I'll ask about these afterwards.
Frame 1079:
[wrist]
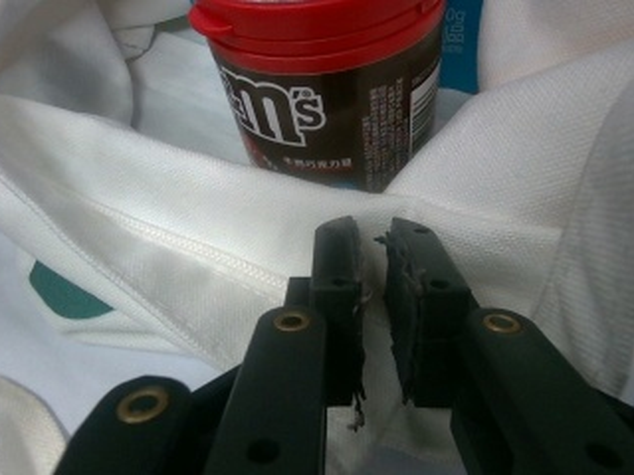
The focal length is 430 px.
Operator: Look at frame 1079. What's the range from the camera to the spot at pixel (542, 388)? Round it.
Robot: Approximately 5 cm.
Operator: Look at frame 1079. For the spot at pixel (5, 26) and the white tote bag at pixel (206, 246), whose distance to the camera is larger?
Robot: It's the spot at pixel (5, 26).
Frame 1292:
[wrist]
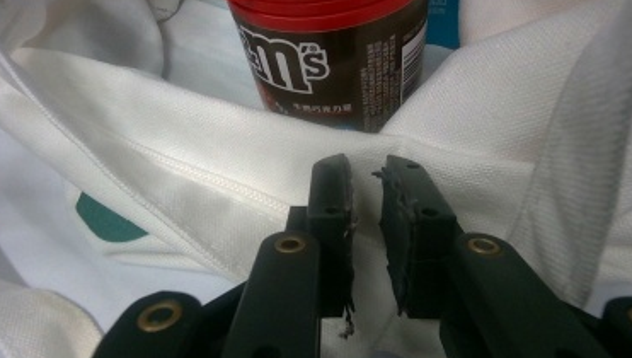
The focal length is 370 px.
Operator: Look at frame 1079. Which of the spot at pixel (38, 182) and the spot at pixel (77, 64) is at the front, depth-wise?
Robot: The nearer one is the spot at pixel (38, 182).
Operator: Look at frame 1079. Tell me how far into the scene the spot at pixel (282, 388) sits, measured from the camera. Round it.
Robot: Estimated at 6 cm.
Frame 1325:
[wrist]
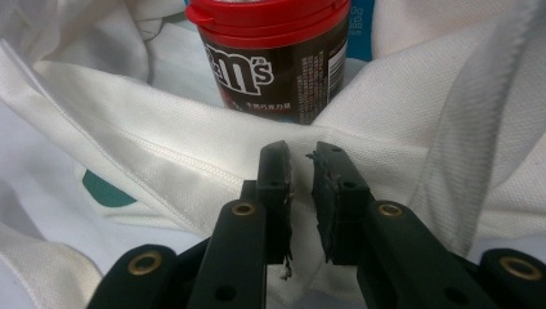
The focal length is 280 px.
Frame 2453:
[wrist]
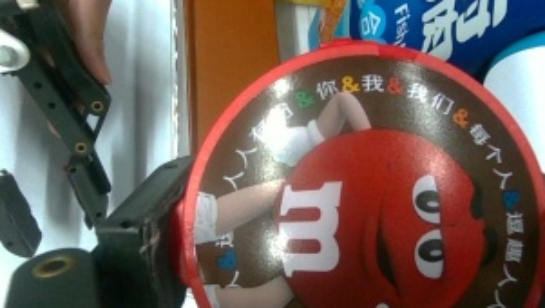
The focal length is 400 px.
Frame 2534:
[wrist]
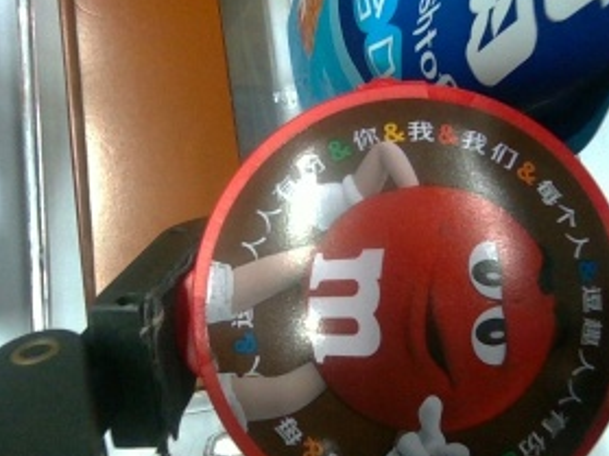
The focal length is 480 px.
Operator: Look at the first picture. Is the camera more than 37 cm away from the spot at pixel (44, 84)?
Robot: no
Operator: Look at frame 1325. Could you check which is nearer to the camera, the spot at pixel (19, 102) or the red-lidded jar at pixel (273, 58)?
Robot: Closer: the red-lidded jar at pixel (273, 58)
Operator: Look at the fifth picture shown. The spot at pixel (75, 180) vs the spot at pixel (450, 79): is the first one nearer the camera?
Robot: no
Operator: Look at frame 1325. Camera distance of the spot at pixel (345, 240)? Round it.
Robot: Around 7 cm.
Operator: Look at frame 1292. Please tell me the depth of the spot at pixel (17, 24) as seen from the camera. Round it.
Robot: 14 cm.
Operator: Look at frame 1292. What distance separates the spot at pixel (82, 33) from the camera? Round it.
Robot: 18 cm or so.
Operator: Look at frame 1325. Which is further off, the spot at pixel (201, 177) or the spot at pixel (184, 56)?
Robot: the spot at pixel (184, 56)
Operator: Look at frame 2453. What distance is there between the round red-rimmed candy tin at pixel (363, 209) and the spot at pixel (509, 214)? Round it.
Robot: Around 3 cm.
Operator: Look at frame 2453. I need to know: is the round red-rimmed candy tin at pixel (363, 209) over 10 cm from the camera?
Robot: no
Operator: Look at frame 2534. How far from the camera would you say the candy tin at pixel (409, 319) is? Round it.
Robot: About 7 cm.
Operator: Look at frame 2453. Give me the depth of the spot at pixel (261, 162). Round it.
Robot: Its depth is about 7 cm.
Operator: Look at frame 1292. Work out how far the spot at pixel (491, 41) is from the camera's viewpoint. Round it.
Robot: The spot at pixel (491, 41) sits about 10 cm away.
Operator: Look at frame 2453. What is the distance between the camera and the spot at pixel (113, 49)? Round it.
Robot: The camera is 27 cm from the spot at pixel (113, 49).
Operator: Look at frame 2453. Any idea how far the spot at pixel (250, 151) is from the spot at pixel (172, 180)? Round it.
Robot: About 2 cm apart.
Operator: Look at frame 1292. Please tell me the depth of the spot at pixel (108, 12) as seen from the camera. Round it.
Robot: Close to 19 cm.
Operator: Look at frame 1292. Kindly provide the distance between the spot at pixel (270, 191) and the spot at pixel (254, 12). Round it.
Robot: About 5 cm, straight-line.
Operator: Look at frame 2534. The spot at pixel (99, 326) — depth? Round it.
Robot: That's 7 cm.
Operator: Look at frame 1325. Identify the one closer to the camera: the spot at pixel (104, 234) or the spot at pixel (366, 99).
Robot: It looks like the spot at pixel (366, 99) is nearer.
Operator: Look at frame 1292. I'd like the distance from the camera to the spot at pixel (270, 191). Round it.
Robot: Close to 11 cm.
